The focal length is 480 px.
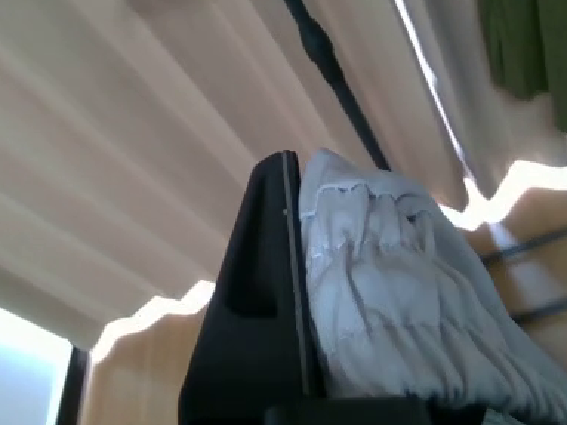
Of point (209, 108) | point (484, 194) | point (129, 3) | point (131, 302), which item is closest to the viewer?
point (129, 3)

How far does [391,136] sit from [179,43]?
495 mm

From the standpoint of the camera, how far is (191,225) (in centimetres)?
127.9

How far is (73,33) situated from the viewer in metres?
0.82

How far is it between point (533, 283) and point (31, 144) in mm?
1168

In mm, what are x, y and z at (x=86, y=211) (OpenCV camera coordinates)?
(-497, -5, 1203)

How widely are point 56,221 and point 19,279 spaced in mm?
344

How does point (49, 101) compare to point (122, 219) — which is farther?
point (122, 219)

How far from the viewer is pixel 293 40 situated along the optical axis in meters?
0.86

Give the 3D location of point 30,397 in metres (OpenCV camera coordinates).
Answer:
(-0.750, 0.549, 1.421)

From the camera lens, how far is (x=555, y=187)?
4.017 ft

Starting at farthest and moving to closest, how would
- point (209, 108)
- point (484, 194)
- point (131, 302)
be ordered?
1. point (131, 302)
2. point (484, 194)
3. point (209, 108)

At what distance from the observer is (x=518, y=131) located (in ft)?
3.57

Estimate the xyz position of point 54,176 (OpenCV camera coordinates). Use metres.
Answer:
(-0.532, -0.083, 1.097)

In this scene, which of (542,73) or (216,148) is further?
(216,148)

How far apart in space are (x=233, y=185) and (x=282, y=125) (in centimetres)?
22.6

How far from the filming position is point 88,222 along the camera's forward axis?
1.24 m

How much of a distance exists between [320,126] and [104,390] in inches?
46.62

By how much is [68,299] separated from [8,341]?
21.2 centimetres

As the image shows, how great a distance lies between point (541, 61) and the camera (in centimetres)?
77.3

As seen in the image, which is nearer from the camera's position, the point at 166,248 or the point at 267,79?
the point at 267,79

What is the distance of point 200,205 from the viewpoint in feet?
3.98

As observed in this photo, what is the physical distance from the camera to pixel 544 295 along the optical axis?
1.11 metres
